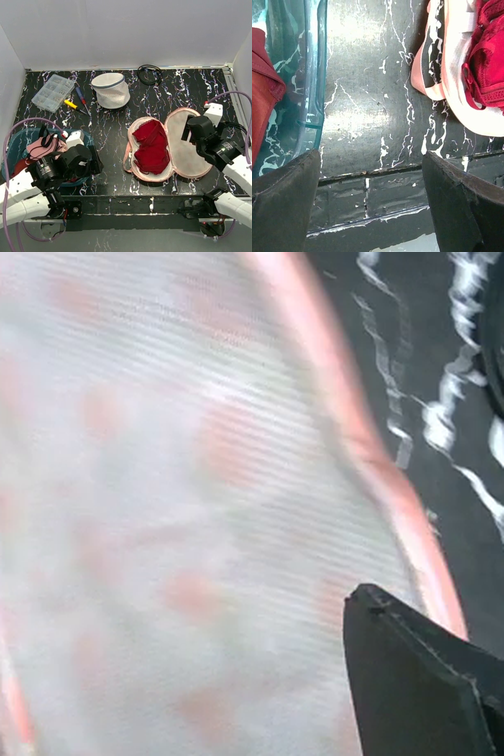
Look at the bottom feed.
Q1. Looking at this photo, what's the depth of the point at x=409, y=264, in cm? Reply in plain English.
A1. From where the picture was taken, the point at x=409, y=264 is about 33.4 cm away.

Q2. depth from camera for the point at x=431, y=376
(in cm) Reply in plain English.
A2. The camera is separated from the point at x=431, y=376 by 32.8 cm.

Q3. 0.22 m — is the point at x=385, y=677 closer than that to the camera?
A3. Yes

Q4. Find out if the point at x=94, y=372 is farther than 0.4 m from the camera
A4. No

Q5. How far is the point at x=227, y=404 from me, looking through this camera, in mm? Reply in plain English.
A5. From the viewpoint of this photo, the point at x=227, y=404 is 319 mm away.

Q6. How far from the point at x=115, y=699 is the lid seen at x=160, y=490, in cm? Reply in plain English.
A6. The direct distance between the lid seen at x=160, y=490 and the point at x=115, y=699 works out to 9.2 cm.

